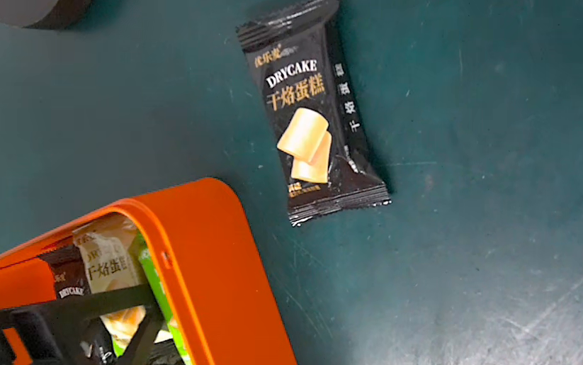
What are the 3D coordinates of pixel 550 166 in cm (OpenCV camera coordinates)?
(10.2, -0.6, 17.5)

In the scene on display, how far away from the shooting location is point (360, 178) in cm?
20.8

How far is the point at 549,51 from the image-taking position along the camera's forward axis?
6.66 inches

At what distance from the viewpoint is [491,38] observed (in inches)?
7.09

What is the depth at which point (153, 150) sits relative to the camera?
29.4 cm

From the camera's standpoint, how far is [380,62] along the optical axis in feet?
0.681

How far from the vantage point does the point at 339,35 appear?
21.6 cm

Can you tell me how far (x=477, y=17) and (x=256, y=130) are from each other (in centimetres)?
11.9

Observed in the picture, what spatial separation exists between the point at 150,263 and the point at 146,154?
65 millimetres

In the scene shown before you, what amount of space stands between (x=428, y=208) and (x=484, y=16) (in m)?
0.076

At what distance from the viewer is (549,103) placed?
172 millimetres

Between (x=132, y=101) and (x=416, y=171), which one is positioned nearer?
(x=416, y=171)

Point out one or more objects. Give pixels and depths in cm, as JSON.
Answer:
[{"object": "loose black packet", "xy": [315, 102], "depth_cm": 21.0}]

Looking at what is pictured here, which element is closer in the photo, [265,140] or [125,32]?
[265,140]

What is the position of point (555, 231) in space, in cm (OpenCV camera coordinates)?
(10.6, 1.8, 17.7)

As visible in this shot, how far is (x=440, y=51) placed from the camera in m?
0.192

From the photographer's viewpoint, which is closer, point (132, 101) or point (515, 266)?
point (515, 266)

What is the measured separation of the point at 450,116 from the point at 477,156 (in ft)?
0.062
